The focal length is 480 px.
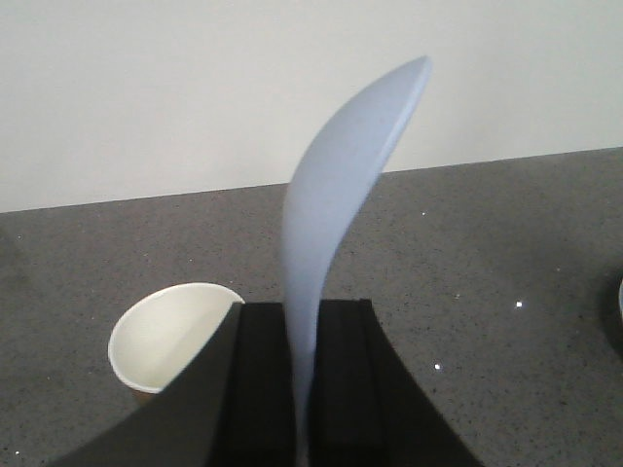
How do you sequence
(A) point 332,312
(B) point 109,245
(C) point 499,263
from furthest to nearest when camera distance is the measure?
(B) point 109,245 > (C) point 499,263 > (A) point 332,312

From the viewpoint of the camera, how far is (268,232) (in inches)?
24.18

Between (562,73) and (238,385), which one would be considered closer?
(238,385)

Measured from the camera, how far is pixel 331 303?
109mm

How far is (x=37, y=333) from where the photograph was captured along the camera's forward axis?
489 mm

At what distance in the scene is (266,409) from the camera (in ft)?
0.258

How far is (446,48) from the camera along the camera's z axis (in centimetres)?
63.9

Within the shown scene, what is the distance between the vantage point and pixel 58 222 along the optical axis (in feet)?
2.160

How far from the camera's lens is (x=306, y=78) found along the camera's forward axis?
2.091ft

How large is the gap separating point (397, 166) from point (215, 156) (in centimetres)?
27.1

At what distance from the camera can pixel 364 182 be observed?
8.8cm

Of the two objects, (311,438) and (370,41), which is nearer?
(311,438)

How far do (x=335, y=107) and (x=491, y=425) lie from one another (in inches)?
17.07

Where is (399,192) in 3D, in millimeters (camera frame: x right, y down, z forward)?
(140, -31, 681)

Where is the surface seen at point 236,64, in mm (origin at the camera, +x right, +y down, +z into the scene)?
(-82, -191, 616)

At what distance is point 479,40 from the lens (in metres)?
0.639

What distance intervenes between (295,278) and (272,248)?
49.1cm

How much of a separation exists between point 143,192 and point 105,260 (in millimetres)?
144

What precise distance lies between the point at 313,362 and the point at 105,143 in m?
0.628

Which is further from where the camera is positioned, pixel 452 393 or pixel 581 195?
pixel 581 195

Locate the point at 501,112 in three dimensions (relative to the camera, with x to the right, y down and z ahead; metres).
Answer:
(0.290, -0.147, 0.699)

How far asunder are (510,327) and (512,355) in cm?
3.5

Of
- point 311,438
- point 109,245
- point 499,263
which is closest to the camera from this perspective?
point 311,438
